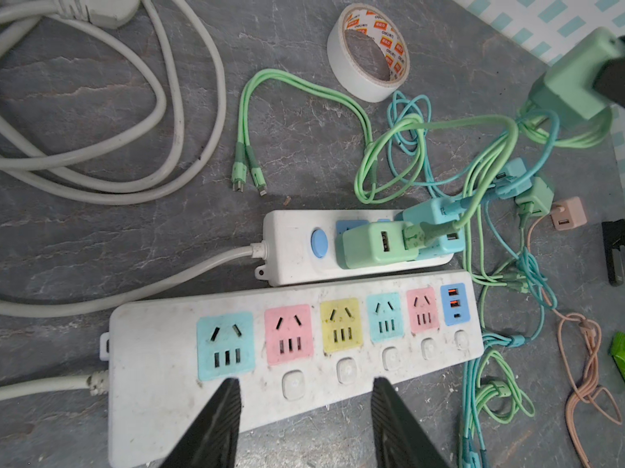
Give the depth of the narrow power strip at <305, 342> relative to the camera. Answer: 18.8 cm
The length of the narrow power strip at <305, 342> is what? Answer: 29.2 cm
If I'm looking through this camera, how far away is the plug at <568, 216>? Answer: 39.3 cm
